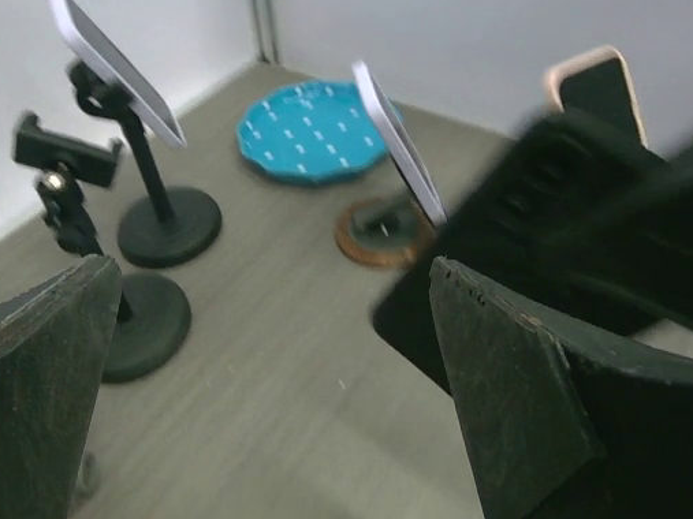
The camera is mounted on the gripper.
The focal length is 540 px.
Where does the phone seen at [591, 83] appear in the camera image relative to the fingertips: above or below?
The phone seen at [591, 83] appears above the fingertips in the camera image.
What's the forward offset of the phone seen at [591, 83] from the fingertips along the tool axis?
Close to 23.6 centimetres.
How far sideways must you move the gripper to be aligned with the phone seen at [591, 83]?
I'd say 22.9 centimetres to the right.
